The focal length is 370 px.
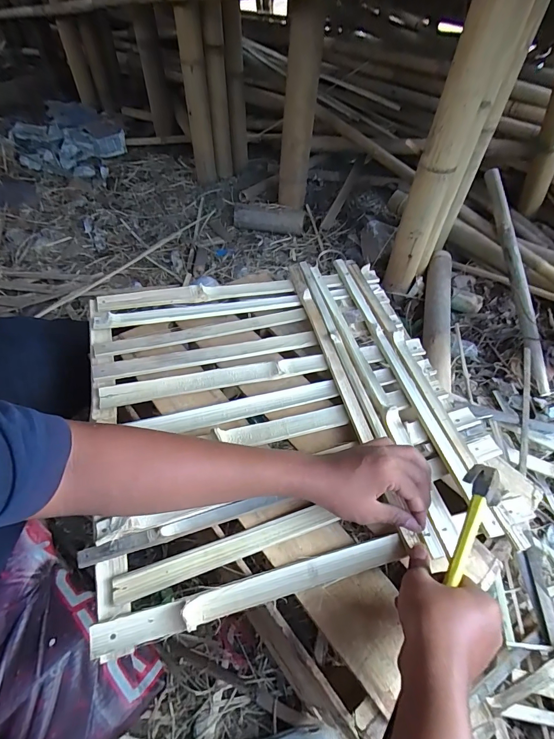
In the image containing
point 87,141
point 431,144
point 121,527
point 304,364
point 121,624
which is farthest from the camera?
point 87,141

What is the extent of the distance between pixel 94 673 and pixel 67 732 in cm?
5.2

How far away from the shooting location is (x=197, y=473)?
38.0 centimetres

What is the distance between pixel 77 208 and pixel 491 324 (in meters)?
1.484

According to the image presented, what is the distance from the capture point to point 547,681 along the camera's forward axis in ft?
1.888

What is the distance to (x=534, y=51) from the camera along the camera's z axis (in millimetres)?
1972

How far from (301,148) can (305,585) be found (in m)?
1.298

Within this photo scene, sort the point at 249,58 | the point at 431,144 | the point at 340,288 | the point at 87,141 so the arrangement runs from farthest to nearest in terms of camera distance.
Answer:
the point at 87,141 > the point at 249,58 > the point at 431,144 > the point at 340,288

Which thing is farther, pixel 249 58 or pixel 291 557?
pixel 249 58

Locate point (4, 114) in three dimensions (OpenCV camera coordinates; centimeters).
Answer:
(-114.8, -107.5, 158.9)

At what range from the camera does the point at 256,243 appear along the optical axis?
135.6cm

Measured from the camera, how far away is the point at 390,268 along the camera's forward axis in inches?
46.17

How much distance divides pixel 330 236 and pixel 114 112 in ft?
4.349

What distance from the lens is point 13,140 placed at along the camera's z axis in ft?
5.127

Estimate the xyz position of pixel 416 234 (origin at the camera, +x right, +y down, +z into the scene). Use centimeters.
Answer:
(39.3, -37.7, 105.4)

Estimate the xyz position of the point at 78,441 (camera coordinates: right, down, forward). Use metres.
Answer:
(-0.188, 0.068, 0.354)

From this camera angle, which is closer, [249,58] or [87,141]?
[249,58]

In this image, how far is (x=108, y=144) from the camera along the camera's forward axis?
163.9cm

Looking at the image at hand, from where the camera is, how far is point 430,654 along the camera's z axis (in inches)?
10.69

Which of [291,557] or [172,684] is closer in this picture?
[291,557]

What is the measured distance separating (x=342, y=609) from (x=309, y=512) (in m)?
0.103

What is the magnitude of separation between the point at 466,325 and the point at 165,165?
4.563 ft

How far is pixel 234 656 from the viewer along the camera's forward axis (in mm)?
637
